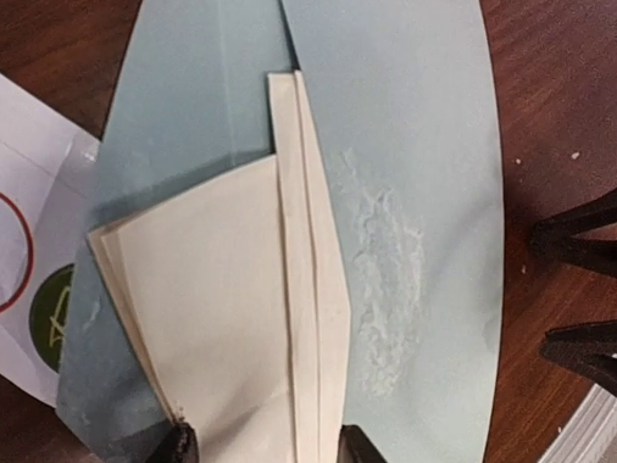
Q1. If the envelope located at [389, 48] were pushed farther away from the gripper in the camera view, which side of the gripper would it end up on, left or right? Return JSON.
A1. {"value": "right"}

Q2. Suppose a sheet of paper hides the photo's right half. Would most of the green seal be hidden? Return JSON.
A2. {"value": "no"}

Q3. If the arm carries something sideways from the green seal to the envelope, which direction does it move across the picture, left or right? Return JSON.
A3. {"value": "right"}

